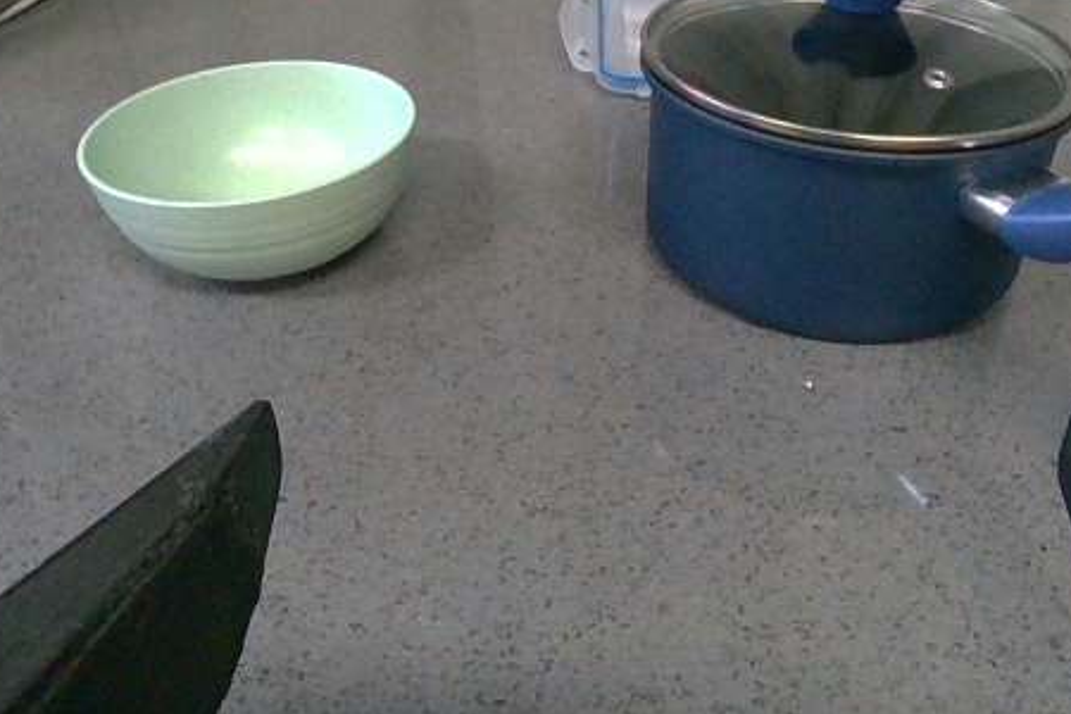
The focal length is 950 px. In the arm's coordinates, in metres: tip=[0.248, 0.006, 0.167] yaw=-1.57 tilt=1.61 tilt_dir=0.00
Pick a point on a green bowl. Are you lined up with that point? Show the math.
Green bowl: at (246, 165)
Where the gripper would land if lowered straight down: below the image
Offset right in the image ≈ -0.162 m
Offset up in the image ≈ 0.315 m
Image right, in the arm's axes = (cos(yaw), sin(yaw)) = (cos(-1.57), sin(-1.57)) = (0.001, -1.000)
Image up, in the arm's axes = (-sin(yaw), cos(yaw)) = (1.000, 0.001)
Move = offset right × image right + offset up × image up = -0.162 × (0.001, -1.000) + 0.315 × (1.000, 0.001) = (0.315, 0.162) m
Target = tip + move = (0.248, 0.006) + (0.315, 0.162) = (0.563, 0.168) m
Length of the move = √(0.315² + 0.162²) = 0.354 m
Lined up (within 0.02 m)? 0.354 ≥ 0.02, so no
